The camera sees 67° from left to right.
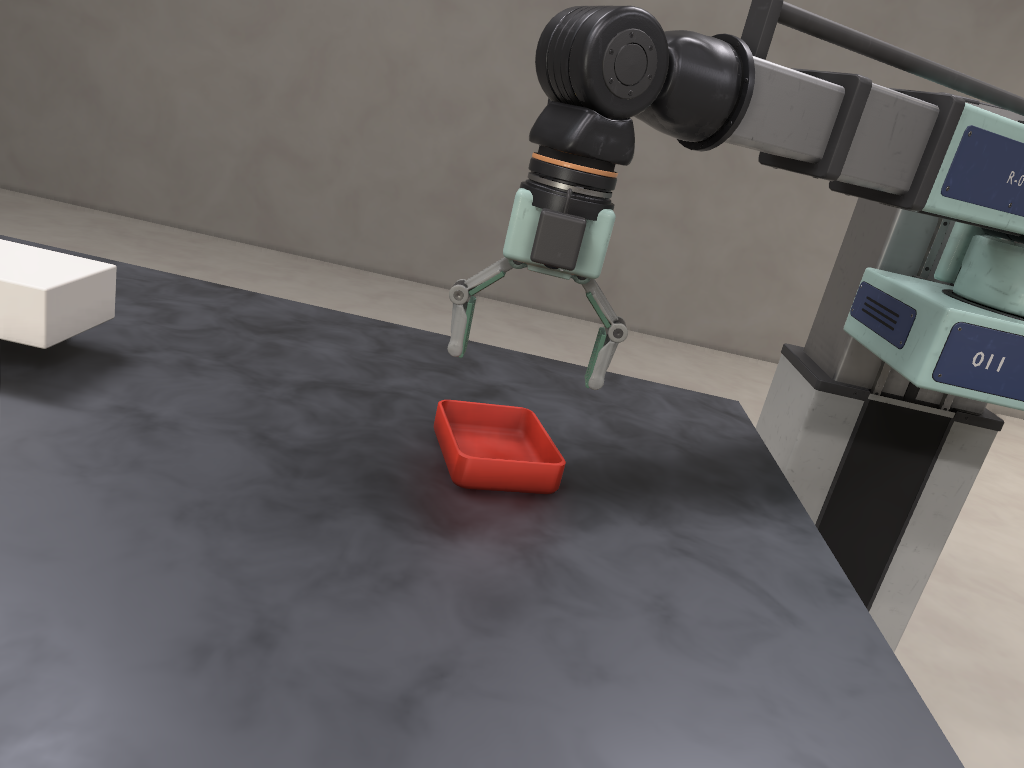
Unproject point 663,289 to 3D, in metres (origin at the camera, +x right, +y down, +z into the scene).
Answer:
(0.947, -0.590, 4.819)

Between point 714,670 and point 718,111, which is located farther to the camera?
point 718,111

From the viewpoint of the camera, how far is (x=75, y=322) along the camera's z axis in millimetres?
572

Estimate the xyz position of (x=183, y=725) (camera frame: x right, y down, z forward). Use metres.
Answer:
(-0.129, 0.134, 0.303)

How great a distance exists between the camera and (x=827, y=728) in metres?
0.382

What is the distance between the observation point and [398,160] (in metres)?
4.661

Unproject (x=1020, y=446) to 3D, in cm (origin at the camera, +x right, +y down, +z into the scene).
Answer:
(286.6, 35.2, 434.8)

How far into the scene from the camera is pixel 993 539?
302.2cm

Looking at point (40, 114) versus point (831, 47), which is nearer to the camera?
point (831, 47)

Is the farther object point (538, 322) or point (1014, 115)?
point (538, 322)

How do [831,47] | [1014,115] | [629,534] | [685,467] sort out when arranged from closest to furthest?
[629,534], [685,467], [1014,115], [831,47]

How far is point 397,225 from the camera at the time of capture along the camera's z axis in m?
4.790

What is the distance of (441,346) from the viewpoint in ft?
2.671

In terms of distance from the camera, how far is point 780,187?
15.015ft

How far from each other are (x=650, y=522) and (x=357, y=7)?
456.3 cm

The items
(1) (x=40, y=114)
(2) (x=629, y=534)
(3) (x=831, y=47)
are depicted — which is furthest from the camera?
(1) (x=40, y=114)

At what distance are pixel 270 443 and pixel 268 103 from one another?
15.073 feet

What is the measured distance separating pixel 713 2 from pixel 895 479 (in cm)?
392.7

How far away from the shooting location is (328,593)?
397 mm

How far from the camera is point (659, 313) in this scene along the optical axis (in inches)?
191.77

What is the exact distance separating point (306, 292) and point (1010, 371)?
12.347ft

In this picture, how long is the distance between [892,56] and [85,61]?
5.138m

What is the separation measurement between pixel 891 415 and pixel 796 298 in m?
3.950
